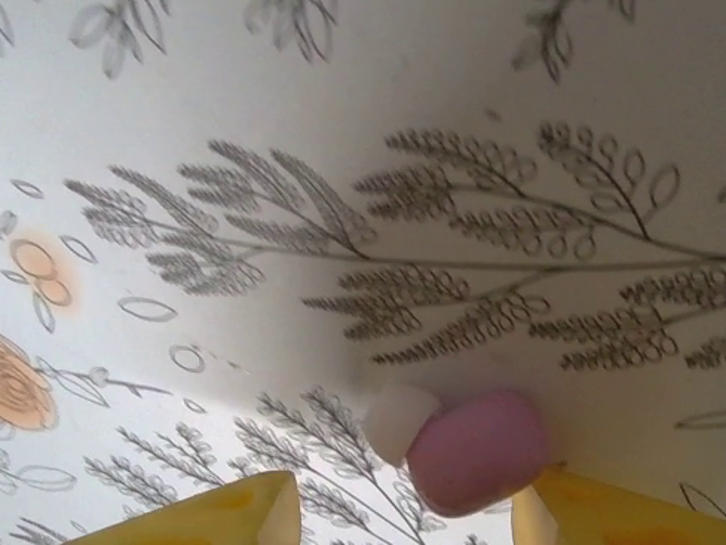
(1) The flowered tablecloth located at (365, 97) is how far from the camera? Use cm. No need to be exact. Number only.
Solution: 7
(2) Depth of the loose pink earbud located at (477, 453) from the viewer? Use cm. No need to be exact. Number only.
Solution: 8
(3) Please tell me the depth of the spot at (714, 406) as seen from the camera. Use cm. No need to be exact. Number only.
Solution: 7
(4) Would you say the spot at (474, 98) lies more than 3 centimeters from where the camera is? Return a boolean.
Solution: true
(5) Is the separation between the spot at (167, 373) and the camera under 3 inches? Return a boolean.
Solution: false
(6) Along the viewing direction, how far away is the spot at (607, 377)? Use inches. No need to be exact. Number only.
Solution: 3
